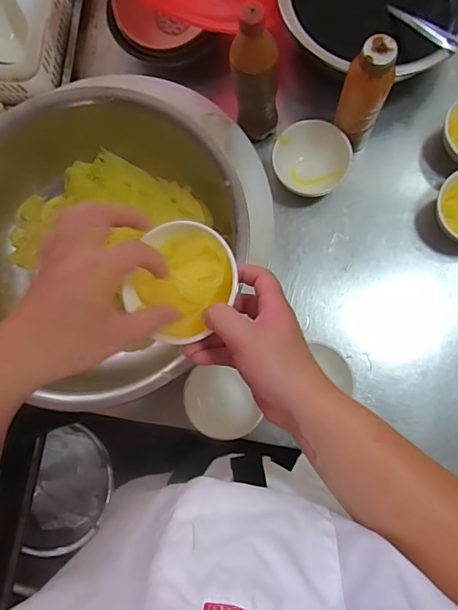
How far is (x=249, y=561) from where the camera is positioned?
29.6 cm

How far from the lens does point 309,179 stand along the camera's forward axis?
697mm

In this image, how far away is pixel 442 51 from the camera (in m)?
0.62

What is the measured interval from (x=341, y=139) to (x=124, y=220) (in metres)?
0.41

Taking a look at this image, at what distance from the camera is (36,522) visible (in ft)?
4.53

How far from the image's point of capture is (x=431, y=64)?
24.84 inches

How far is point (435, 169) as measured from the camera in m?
0.70

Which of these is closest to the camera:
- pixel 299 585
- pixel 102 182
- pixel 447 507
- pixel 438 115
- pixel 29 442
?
pixel 299 585

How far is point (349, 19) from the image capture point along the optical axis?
71.2 cm

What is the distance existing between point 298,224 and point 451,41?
1.047 ft

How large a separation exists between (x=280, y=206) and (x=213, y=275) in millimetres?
336

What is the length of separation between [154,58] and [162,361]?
0.49 metres

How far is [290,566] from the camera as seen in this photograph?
0.30 m

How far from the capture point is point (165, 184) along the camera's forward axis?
63.2 cm

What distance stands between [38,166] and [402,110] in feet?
1.89

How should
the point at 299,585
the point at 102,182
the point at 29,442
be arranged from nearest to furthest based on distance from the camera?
1. the point at 299,585
2. the point at 102,182
3. the point at 29,442

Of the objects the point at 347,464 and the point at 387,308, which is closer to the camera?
the point at 347,464

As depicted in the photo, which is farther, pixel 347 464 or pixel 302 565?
pixel 347 464

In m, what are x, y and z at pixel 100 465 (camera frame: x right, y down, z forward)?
(-0.404, 0.507, 1.440)

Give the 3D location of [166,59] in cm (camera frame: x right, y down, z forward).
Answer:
(-9.7, -38.2, 71.1)

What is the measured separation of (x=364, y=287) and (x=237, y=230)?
0.26m

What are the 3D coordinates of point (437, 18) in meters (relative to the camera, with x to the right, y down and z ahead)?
(0.317, -0.436, 0.696)

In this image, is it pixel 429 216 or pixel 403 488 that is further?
pixel 429 216
